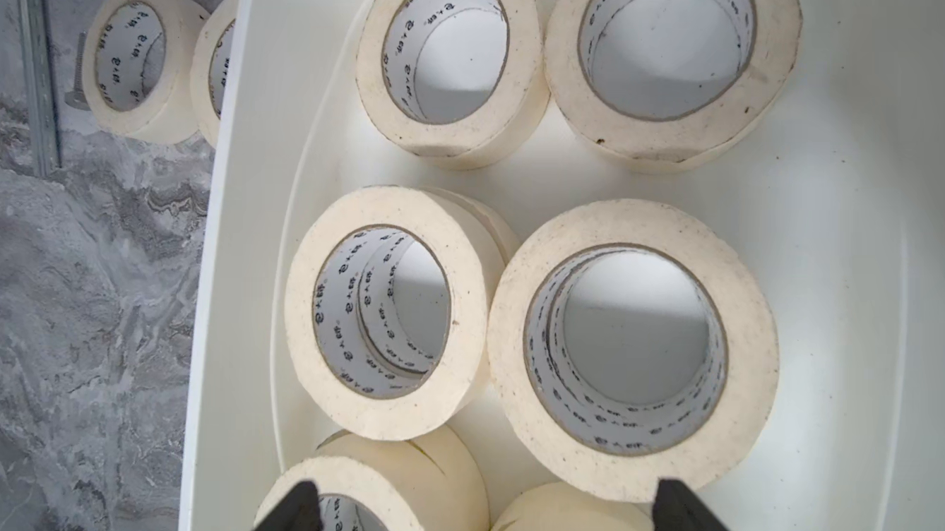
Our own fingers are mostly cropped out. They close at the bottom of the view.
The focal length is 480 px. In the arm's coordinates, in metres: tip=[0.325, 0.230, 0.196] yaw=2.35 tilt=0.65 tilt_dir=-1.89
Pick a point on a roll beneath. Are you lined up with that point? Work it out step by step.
Roll beneath: at (609, 445)
Where the gripper would land if lowered straight down: (600, 370)
Offset right in the picture ~ 0.011 m
Offset up in the picture ~ -0.019 m
Picture right, in the arm's axes = (cos(yaw), sin(yaw)) = (cos(2.35), sin(2.35)) = (-0.703, 0.711)
Picture up, in the arm's axes = (-sin(yaw), cos(yaw)) = (-0.711, -0.703)
Move = offset right * picture right + offset up * picture up = 0.011 * (-0.703, 0.711) + (-0.019) * (-0.711, -0.703) = (0.006, 0.021) m
Goal = tip + move = (0.325, 0.230) + (0.006, 0.021) = (0.331, 0.251) m
Length of the move = sqrt(0.006**2 + 0.021**2) = 0.022 m
Lined up (within 0.02 m)? 0.022 >= 0.02, so no
